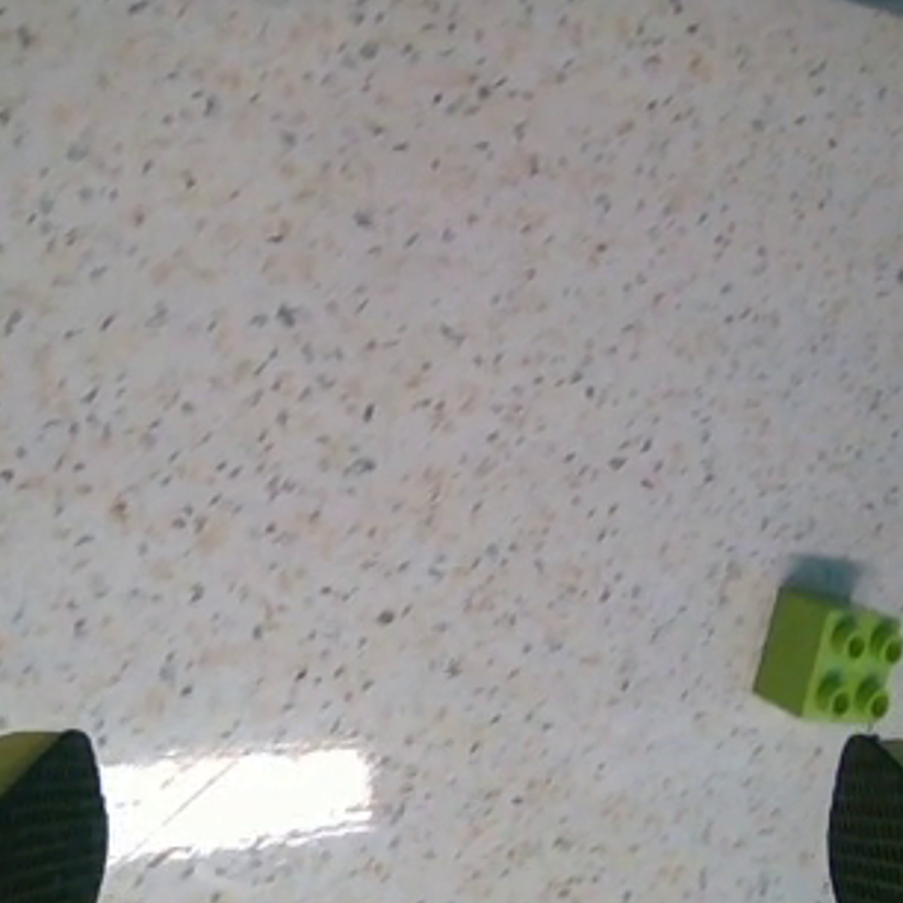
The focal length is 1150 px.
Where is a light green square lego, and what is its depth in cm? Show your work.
Position in the image: (827, 656)
Opposite edges: (765, 644), (890, 677)
Size in the image = sqrt((890 - 765)**2 + (677 - 644)**2) = 129 px
True size ~ 3.7 cm
Depth = focal length * true size / size in the image = 1150 * 3.7 / 129 = 33.0 cm
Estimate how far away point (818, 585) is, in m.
0.335
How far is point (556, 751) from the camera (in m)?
0.294
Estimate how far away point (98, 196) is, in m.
0.218
